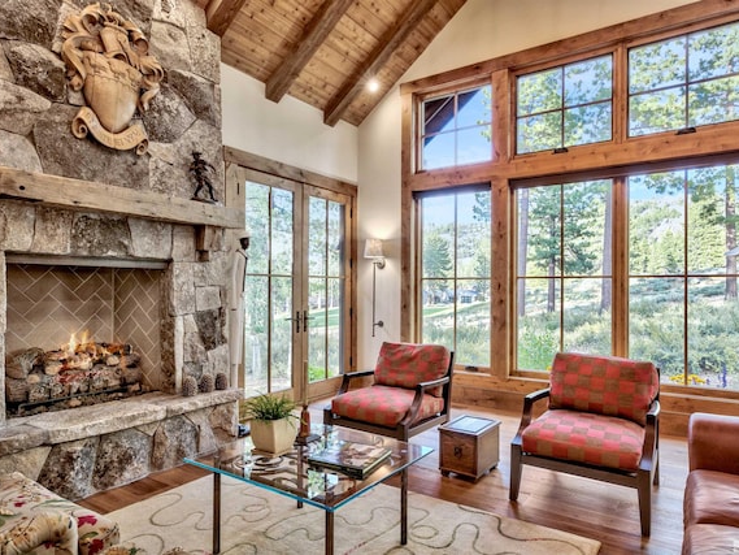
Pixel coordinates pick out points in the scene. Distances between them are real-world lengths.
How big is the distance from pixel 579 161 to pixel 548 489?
301 cm

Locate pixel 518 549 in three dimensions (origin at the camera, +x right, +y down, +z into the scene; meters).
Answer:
(0.73, 1.32, 2.45)

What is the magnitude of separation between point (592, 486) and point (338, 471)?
185cm

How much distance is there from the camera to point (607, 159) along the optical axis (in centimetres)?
461

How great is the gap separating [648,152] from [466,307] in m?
2.25

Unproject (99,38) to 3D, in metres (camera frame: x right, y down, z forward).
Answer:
(-1.80, -1.59, 3.35)

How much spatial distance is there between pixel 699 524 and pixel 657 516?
1.15m

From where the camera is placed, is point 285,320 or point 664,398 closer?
point 664,398

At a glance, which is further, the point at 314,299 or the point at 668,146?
the point at 314,299

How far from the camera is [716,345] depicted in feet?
13.9

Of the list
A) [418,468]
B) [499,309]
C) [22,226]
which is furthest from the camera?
[499,309]

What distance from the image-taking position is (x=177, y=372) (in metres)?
3.82

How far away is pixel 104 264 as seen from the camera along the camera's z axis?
11.4ft

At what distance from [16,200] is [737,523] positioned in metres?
3.77

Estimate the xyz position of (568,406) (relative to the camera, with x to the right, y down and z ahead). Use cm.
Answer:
(131, 85, 331)

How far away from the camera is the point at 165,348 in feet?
12.6

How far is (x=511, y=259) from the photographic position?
5.15 metres

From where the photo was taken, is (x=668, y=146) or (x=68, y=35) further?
(x=668, y=146)

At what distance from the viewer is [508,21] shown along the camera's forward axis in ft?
16.8

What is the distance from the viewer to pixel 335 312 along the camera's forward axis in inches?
231

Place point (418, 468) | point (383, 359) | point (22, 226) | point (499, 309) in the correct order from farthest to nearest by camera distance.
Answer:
point (499, 309)
point (383, 359)
point (418, 468)
point (22, 226)

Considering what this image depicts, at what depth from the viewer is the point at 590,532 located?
262 cm

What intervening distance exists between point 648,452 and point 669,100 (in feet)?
10.7
